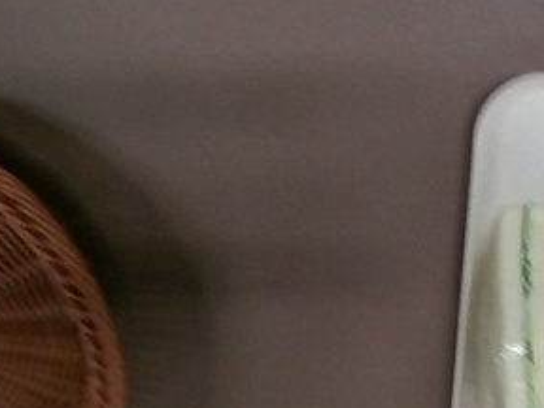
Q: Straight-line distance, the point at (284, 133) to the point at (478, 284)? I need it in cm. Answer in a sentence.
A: Measured point to point, the point at (284, 133) and the point at (478, 284) are 13.8 cm apart.
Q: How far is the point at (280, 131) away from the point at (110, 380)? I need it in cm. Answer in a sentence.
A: The actual distance between the point at (280, 131) and the point at (110, 380) is close to 16.2 cm.
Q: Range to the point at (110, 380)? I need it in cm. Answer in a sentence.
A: In camera coordinates, the point at (110, 380) has a depth of 40.8 cm.
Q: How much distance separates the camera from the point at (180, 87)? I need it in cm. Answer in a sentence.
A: The camera's distance to the point at (180, 87) comes out to 41.2 cm.
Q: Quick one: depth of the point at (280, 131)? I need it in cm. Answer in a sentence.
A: The estimated depth of the point at (280, 131) from the camera is 40.7 cm.
